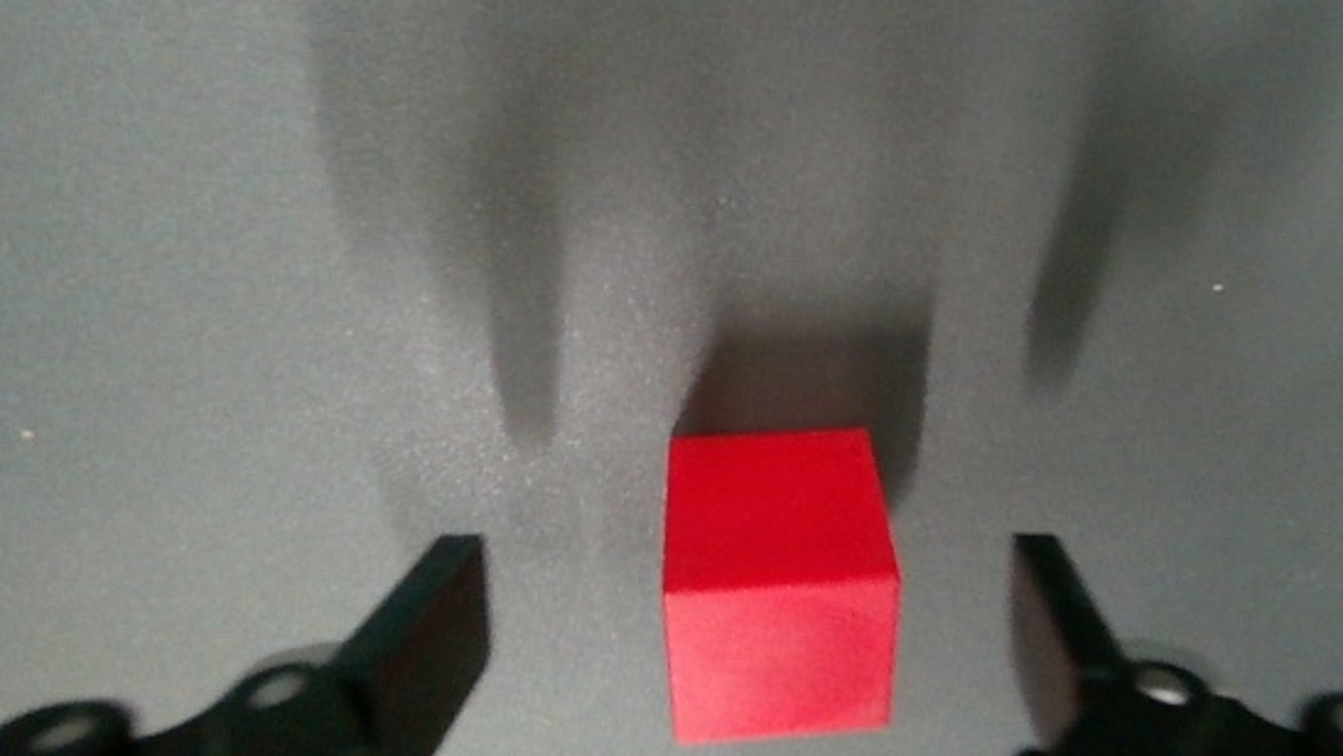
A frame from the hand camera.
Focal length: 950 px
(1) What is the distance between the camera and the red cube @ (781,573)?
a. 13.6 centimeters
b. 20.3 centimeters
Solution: a
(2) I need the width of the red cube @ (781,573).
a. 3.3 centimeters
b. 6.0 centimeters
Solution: a
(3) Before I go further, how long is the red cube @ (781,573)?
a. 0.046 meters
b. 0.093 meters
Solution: a
